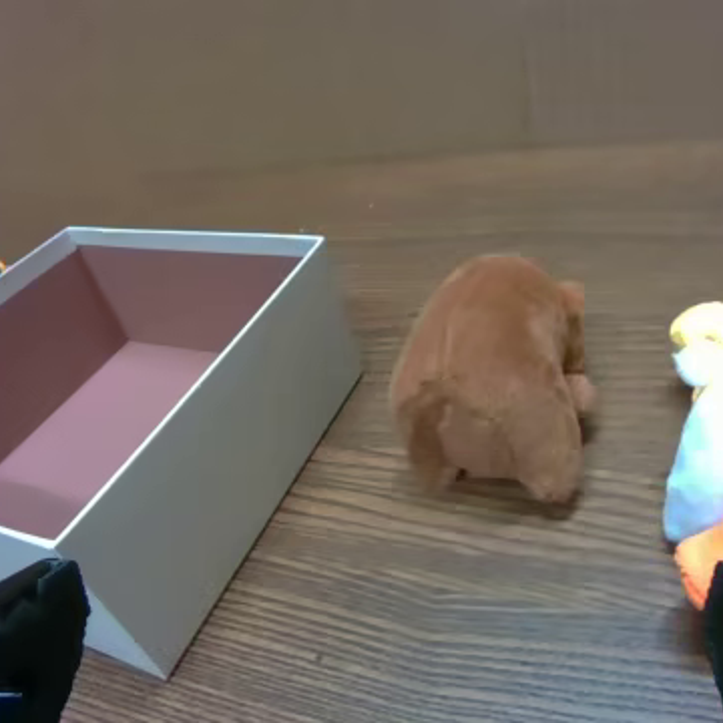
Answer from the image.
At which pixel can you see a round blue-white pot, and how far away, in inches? This photo doesn't show any round blue-white pot.
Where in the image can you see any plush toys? [499, 398]
